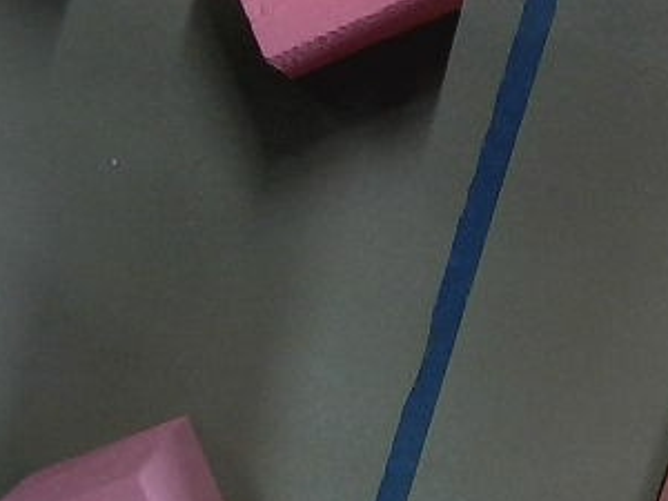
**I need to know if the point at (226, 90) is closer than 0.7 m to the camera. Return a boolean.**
True

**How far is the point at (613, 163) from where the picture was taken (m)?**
0.326 m.

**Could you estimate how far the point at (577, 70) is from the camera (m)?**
0.324 m.

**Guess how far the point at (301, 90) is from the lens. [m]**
0.333 m.

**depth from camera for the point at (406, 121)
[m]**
0.331 m.

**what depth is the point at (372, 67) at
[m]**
0.330 m.

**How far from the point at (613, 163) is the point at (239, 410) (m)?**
0.147 m.

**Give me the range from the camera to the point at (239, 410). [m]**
0.345 m.

